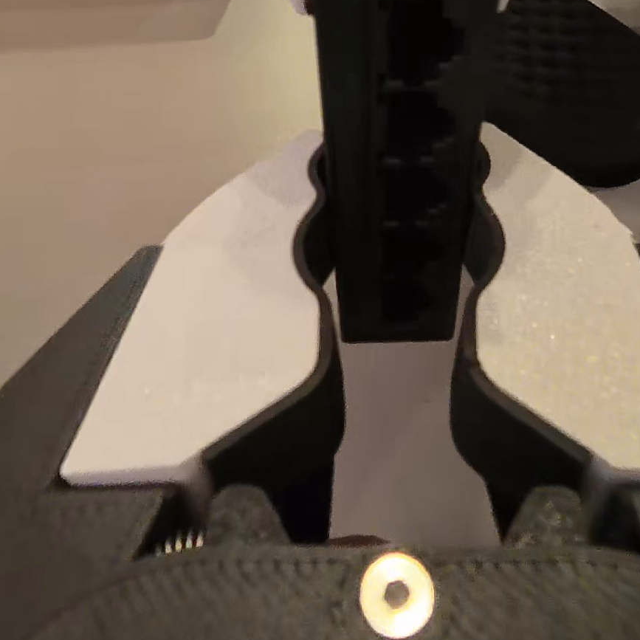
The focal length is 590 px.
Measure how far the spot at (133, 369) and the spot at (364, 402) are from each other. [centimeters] Somewhere around 18.9 centimeters.
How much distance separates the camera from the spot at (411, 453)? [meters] Roughly 0.254 meters.
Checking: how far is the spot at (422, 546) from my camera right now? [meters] Close to 0.242 meters.
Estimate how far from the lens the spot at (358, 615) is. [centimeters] The depth is 5.5 centimeters.
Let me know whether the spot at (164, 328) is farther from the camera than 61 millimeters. yes
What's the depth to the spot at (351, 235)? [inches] Roughly 4.1 inches from the viewpoint.
